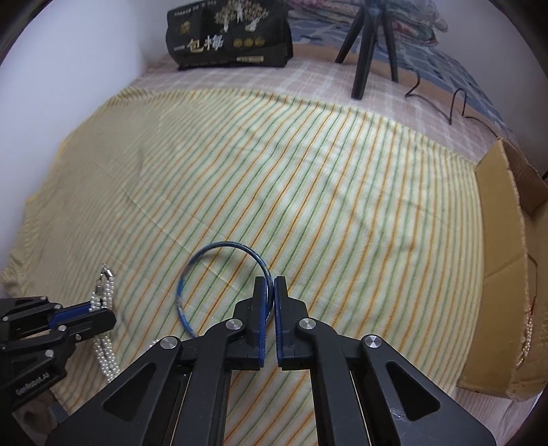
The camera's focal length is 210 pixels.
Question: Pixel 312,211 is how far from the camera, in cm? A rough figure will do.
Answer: About 15 centimeters

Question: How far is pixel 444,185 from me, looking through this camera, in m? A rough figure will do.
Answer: About 0.16 meters

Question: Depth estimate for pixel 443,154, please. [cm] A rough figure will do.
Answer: About 17 centimeters

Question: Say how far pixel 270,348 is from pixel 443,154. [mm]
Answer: About 266 millimeters

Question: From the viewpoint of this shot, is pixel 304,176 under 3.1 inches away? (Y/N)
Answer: N

